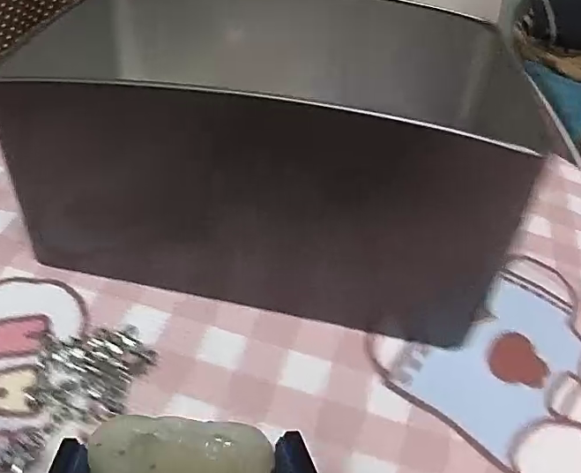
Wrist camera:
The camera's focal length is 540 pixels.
**distance point (137, 265) and point (495, 192)
Measure in metres. No need to be exact.**
I'd say 0.10 metres.

**distance point (510, 30) and point (215, 167)
Measure in metres. No need to be exact.**
I'd say 1.40 metres.

**distance point (2, 298) and point (430, 279)
Measure in metres. No need to be exact.**
I'd say 0.13 metres.

**What's the depth to point (137, 265) in metres? No need to be exact.**
Its depth is about 0.16 metres.

**depth of point (99, 134)
Measure in metres. No need to be exact.**
Around 0.13 metres.

**Which has the lower depth value, point (510, 30) or point (430, 279)?**
Pretty sure it's point (430, 279).

**Which is the more faraway one, point (215, 167) or point (2, 298)?**
Point (2, 298) is farther.

